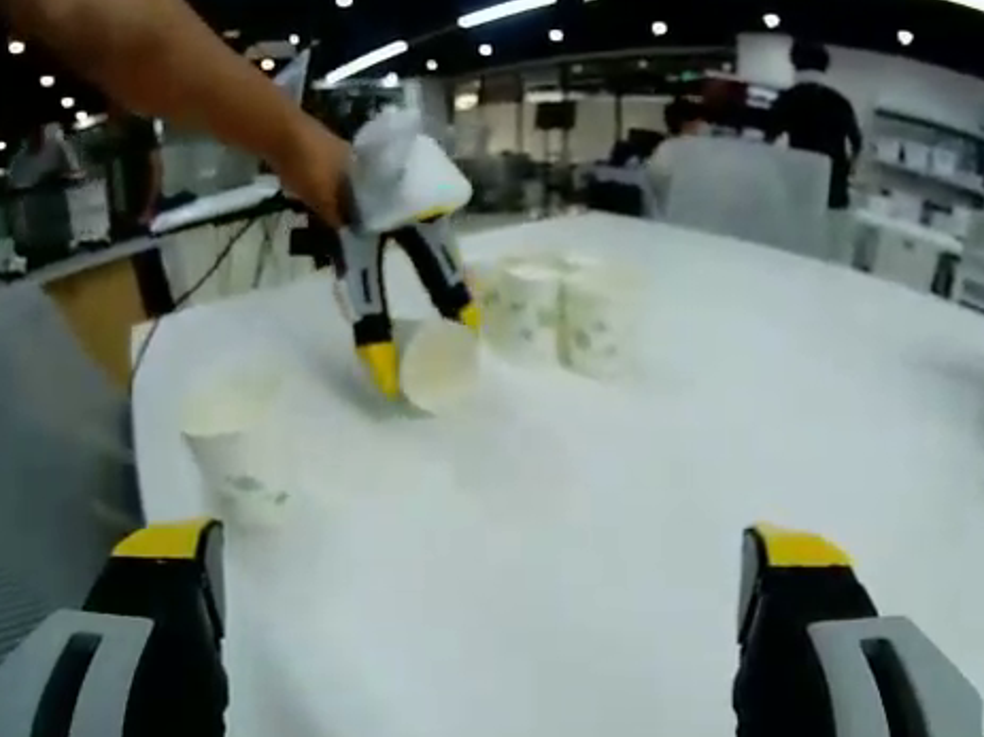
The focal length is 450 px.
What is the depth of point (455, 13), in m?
4.237
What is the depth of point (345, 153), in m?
0.312
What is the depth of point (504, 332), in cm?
43.2
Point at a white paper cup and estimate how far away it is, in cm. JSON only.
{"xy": [604, 298], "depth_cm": 36.7}
